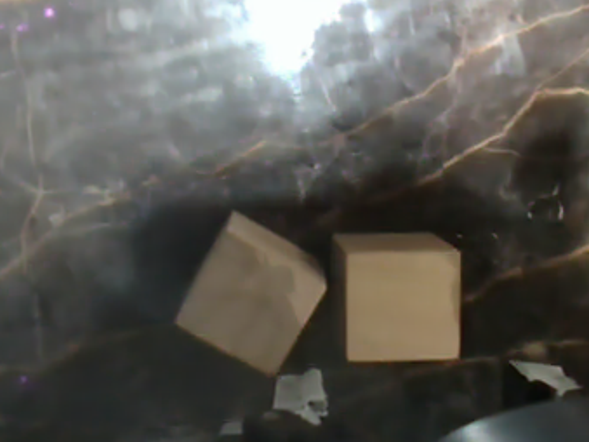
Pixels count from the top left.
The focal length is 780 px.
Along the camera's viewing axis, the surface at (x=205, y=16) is 219 millimeters out.
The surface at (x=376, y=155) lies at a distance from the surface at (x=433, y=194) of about 21 millimeters.
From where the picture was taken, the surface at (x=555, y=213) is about 235 millimeters away.
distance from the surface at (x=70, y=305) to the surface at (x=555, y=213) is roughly 145 millimeters
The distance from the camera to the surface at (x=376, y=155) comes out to 229 millimeters.
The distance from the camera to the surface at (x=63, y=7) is 216 millimeters.
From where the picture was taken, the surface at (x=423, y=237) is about 224 millimeters away.
